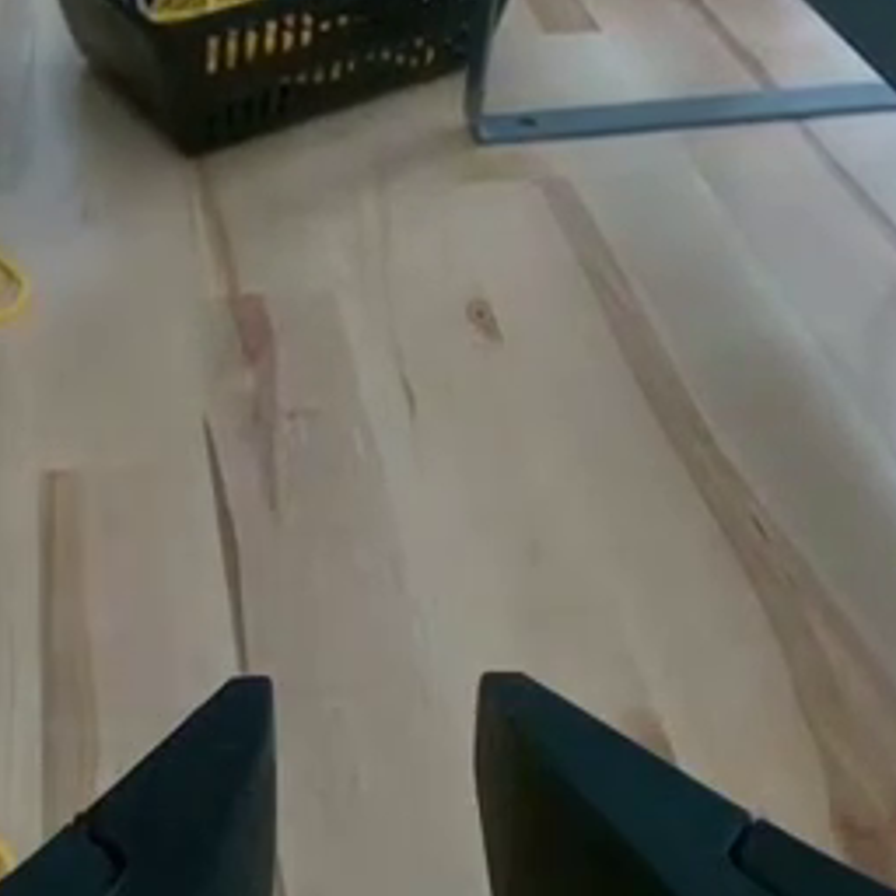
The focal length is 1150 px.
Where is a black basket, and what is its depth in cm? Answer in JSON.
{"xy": [362, 26], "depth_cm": 37.6}
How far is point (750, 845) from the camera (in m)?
0.07
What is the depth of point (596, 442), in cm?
29.7
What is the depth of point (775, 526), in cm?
27.9
